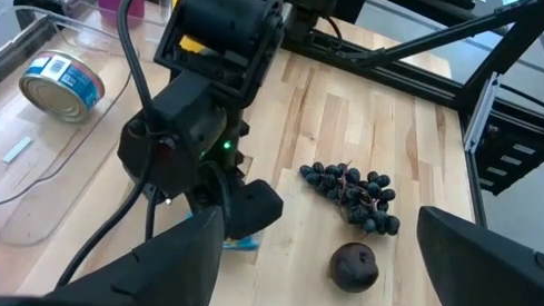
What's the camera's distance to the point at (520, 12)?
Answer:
555 millimeters.
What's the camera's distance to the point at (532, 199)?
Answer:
1864 millimeters.
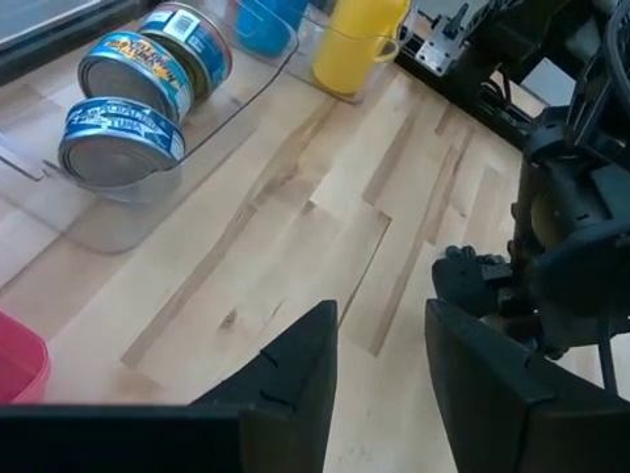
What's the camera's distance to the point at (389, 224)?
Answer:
464 millimeters.
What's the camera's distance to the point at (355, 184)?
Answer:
476 millimeters.
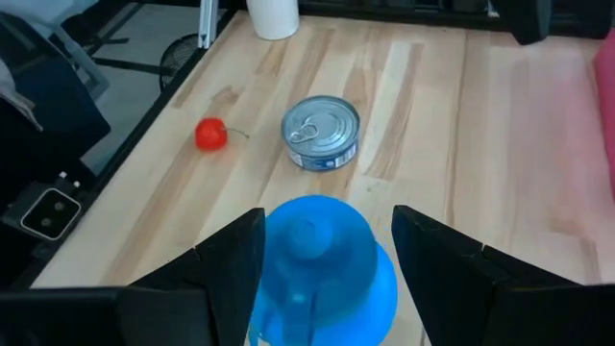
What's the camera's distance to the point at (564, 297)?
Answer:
47 millimeters.
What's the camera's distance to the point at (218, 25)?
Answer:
523 millimeters.
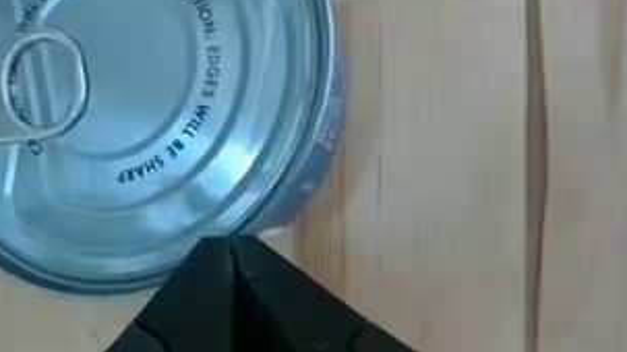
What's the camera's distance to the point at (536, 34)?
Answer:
138 millimeters.
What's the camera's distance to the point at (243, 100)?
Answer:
116 millimeters.
